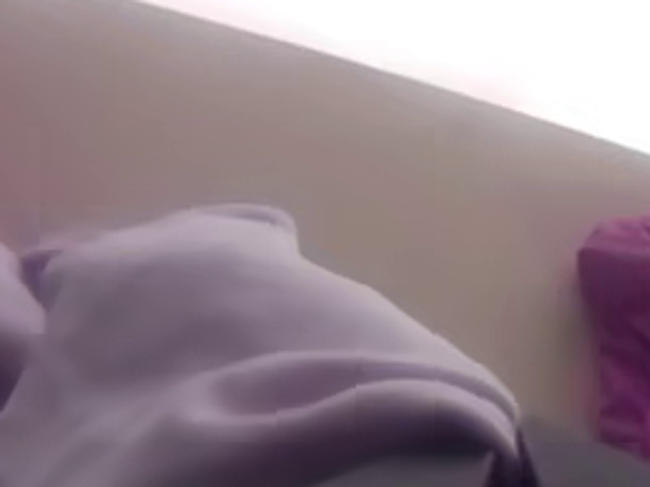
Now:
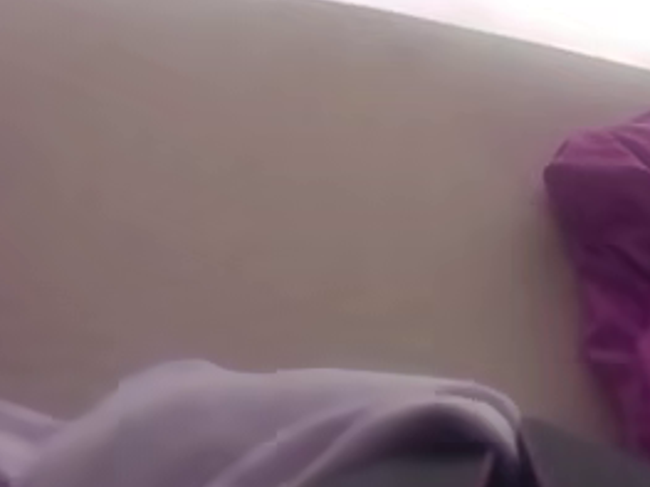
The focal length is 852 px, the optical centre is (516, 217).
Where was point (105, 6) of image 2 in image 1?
[172, 52]
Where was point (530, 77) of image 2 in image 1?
[566, 162]
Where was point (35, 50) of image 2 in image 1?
[103, 87]
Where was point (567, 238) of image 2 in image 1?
[591, 317]
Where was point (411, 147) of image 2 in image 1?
[452, 218]
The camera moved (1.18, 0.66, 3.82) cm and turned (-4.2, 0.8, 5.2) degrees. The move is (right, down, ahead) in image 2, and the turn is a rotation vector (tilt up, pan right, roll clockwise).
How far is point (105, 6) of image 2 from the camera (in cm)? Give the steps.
Same point in image 1: (172, 52)
Lens distortion: too large to triangulate
Estimated depth ≈ 51.6 cm
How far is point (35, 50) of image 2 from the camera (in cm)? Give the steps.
Same point in image 1: (103, 87)
Lens distortion: too large to triangulate
Estimated depth ≈ 47.8 cm
